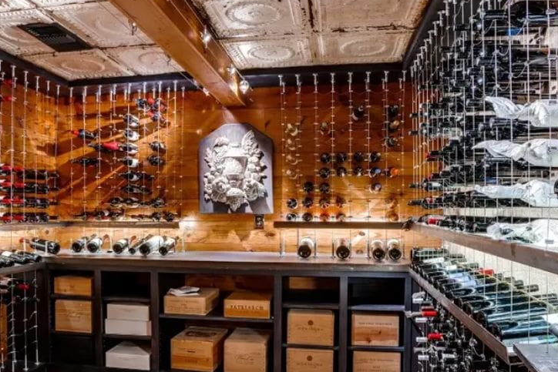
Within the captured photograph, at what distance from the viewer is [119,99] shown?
17.1 ft

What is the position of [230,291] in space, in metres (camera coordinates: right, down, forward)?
(-0.52, 1.14, 4.62)

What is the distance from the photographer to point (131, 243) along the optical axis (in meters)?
4.86

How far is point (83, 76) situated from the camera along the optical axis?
485cm

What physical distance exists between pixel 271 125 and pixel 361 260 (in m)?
1.76

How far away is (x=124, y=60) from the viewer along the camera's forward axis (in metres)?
4.35

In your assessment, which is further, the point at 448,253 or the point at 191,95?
the point at 191,95

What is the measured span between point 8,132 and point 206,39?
2581 mm

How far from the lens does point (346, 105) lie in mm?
4743

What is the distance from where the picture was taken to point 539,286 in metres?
2.27

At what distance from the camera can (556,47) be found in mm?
2114

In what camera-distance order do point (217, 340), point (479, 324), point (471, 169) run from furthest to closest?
point (217, 340)
point (471, 169)
point (479, 324)

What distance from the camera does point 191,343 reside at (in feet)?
13.1

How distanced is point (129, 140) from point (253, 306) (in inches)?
97.1

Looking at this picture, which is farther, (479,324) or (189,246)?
(189,246)

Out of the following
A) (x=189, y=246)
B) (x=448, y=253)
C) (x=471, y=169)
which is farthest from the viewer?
(x=189, y=246)

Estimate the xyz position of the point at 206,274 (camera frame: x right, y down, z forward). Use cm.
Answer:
(-72, 88, 425)

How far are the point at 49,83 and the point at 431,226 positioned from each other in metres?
4.31

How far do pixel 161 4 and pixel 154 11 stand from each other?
6cm

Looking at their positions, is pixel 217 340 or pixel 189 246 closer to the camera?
pixel 217 340

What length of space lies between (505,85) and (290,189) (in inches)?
114

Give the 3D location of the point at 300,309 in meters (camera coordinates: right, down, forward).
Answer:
(0.20, 1.15, 4.01)

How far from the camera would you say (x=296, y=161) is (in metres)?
4.76
